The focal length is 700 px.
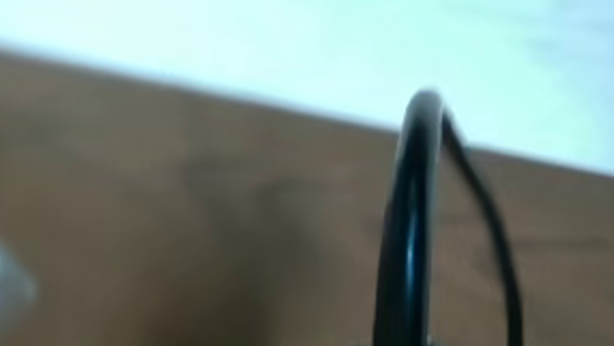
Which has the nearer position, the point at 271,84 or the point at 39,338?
the point at 39,338

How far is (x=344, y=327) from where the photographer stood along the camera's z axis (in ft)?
1.662

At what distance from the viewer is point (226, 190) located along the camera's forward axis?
62.9cm

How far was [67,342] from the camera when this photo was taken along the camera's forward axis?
0.565 m

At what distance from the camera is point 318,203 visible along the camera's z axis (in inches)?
23.26

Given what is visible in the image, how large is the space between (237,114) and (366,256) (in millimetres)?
224

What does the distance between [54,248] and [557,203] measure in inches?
17.02

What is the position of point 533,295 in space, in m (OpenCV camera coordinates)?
(0.161, 0.087, 0.481)

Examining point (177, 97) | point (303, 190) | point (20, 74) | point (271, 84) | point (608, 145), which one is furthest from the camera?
point (20, 74)

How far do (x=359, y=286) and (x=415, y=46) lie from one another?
18.9 cm

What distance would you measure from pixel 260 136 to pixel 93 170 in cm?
16.8

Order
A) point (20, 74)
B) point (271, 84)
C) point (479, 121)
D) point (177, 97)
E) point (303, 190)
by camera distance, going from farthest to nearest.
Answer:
point (20, 74)
point (177, 97)
point (271, 84)
point (303, 190)
point (479, 121)

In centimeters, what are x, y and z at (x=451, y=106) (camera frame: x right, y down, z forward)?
(12.0, -5.5, 56.4)

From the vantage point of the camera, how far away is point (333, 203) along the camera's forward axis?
586 mm

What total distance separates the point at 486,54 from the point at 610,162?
13.1 centimetres

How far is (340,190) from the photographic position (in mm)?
594

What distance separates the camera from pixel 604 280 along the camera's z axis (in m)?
0.474

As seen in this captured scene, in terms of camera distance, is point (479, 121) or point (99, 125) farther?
point (99, 125)

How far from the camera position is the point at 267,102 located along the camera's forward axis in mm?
692

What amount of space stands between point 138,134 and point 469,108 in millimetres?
336

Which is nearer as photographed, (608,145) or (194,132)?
(608,145)

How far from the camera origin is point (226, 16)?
62.3 cm

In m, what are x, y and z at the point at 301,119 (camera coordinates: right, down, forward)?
(-0.003, -0.051, 0.663)
